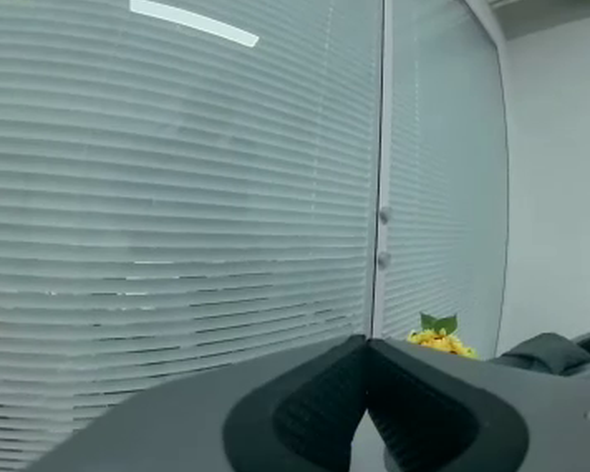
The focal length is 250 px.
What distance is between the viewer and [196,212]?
15.40 inches

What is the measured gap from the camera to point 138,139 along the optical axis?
0.340 meters

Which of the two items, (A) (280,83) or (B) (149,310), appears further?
(A) (280,83)

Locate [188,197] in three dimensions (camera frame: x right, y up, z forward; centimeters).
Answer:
(-16.4, 5.6, 38.4)

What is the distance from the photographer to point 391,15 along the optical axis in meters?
0.538

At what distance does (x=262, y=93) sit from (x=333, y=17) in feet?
0.979

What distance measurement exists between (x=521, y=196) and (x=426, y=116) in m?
1.037

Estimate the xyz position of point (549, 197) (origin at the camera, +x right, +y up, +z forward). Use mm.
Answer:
(1421, 205, 938)

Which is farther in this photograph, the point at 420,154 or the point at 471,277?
the point at 471,277

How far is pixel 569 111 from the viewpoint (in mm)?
798

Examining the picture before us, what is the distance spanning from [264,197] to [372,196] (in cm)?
26.1

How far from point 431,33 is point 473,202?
690mm

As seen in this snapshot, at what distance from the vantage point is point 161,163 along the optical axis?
36.0 centimetres

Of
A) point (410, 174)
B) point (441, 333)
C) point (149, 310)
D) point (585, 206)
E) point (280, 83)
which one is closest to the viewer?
point (149, 310)

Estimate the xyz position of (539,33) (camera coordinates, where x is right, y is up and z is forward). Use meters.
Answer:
(1.602, 1.450, 0.872)

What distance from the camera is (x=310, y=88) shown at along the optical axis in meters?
0.466

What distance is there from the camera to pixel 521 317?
1049 mm

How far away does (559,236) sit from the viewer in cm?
89.2

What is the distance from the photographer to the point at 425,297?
680mm

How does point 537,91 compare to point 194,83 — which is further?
point 537,91

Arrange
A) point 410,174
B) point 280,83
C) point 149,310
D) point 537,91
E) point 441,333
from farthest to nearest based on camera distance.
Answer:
point 537,91 → point 410,174 → point 441,333 → point 280,83 → point 149,310

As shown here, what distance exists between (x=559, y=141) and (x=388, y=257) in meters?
1.454

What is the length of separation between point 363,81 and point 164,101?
43.8 cm
